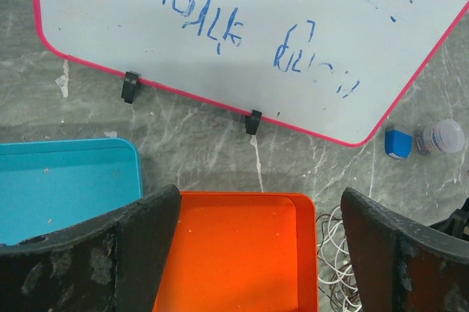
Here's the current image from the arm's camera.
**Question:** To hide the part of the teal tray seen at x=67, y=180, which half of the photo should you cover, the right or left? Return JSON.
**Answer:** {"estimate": "left"}

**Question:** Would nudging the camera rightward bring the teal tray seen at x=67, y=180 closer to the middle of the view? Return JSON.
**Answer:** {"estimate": "no"}

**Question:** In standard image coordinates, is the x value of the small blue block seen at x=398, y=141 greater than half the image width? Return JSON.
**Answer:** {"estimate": "yes"}

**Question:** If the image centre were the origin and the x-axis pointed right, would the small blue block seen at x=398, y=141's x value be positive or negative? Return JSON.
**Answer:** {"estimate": "positive"}

